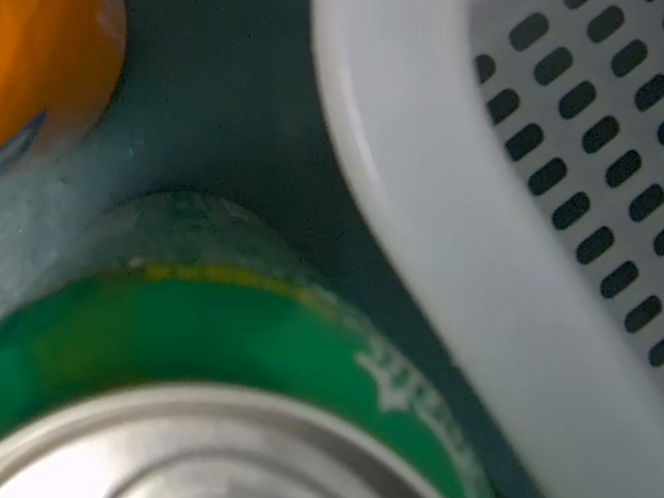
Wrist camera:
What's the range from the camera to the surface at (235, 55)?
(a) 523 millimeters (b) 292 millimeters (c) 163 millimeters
c
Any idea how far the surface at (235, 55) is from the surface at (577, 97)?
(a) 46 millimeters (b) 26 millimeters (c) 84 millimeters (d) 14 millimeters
c
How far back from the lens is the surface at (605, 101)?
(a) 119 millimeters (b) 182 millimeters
b
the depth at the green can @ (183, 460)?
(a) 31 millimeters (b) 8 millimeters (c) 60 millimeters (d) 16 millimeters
c
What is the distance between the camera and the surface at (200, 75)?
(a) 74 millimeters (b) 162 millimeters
b
